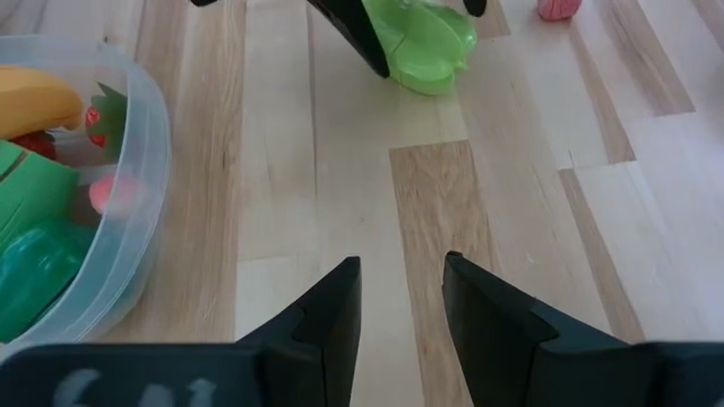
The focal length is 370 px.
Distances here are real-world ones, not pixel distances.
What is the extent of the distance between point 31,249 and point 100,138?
69 millimetres

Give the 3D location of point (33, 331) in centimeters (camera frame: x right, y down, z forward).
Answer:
(-12.1, 4.5, 13.2)

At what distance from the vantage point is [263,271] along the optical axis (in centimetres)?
18.9

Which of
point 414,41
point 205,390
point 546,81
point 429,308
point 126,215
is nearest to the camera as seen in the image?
point 205,390

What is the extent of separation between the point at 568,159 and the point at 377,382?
0.155m

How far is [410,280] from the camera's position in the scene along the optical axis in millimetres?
183

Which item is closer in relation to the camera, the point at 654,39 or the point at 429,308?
the point at 429,308

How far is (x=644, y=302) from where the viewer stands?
0.561ft

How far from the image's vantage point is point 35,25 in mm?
271

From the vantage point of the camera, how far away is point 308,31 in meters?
0.251

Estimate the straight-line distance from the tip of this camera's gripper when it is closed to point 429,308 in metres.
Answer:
0.077

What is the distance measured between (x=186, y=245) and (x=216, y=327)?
0.048 metres

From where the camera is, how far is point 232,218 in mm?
202

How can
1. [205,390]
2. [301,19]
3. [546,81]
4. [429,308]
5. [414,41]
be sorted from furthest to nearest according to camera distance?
[301,19] → [546,81] → [414,41] → [429,308] → [205,390]

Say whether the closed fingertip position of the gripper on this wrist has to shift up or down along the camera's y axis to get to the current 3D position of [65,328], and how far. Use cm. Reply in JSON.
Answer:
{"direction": "down", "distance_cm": 2.8}

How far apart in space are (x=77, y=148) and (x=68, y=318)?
0.126m

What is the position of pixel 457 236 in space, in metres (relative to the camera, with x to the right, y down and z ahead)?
(0.047, 0.015, 0.189)

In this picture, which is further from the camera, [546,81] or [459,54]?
[546,81]

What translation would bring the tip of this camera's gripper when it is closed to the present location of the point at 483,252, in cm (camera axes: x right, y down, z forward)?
(5.0, 0.4, 7.6)

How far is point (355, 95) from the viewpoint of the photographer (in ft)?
0.747

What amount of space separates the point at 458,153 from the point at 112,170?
0.200m

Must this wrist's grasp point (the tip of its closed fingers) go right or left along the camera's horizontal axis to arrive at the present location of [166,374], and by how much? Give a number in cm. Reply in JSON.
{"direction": "left", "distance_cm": 3.0}

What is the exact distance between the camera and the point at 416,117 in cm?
21.8

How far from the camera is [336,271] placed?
0.093 meters

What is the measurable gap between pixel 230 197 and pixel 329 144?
6.4cm

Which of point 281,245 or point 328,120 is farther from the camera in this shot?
point 328,120

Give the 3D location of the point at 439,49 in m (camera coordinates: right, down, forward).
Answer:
(0.039, -0.084, 0.195)
